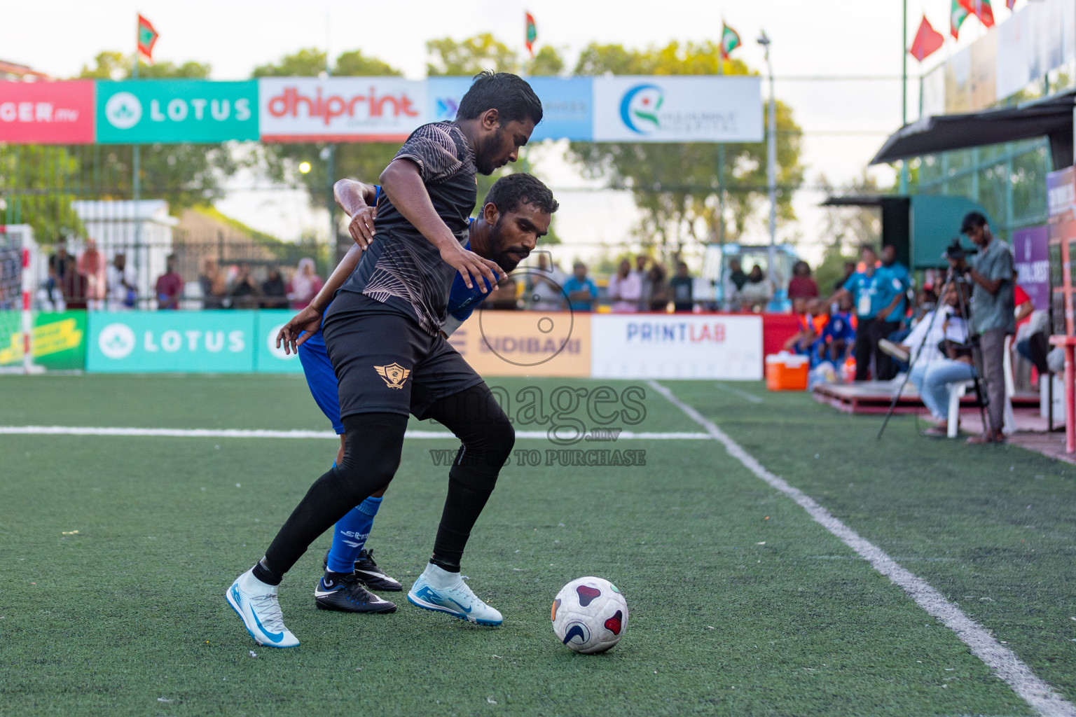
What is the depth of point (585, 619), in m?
3.154
